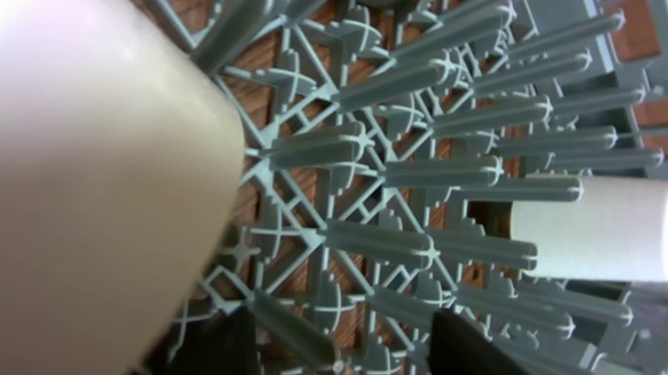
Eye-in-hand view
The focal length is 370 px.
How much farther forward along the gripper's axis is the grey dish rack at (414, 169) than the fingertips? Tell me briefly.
120mm from the fingertips.
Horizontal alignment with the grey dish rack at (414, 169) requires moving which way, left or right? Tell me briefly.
Should be right.
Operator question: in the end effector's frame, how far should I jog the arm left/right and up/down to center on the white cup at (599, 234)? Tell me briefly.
Shift 152mm to the right and 43mm down.
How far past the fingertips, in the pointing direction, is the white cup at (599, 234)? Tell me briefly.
Still 118mm.
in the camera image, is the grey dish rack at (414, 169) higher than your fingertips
Yes.
